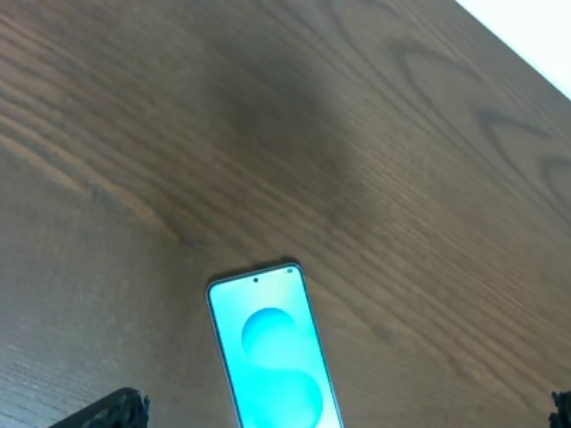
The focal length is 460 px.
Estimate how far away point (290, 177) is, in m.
0.353
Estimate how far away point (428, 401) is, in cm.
37.8
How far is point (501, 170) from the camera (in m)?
0.459
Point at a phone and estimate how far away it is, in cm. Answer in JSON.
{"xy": [279, 376], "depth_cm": 31.6}
